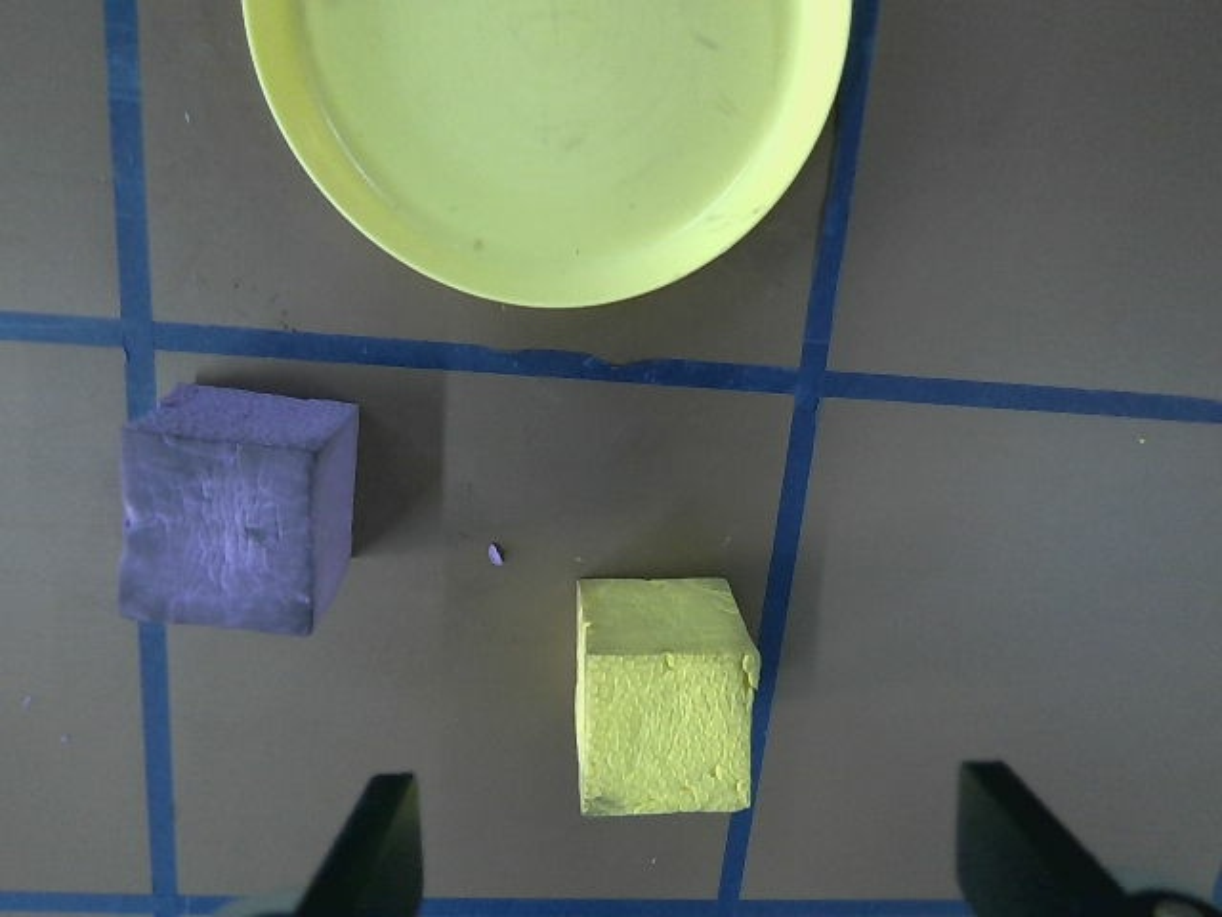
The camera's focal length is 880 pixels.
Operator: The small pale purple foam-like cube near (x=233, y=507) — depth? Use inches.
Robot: 10.4 in
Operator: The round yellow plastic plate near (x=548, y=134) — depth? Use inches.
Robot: 11.6 in
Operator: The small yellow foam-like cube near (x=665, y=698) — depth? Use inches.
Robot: 11.5 in
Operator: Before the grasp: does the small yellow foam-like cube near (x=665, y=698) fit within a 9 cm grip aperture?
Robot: yes
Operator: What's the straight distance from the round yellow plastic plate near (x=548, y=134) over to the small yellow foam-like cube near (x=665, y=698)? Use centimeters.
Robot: 19.1 cm
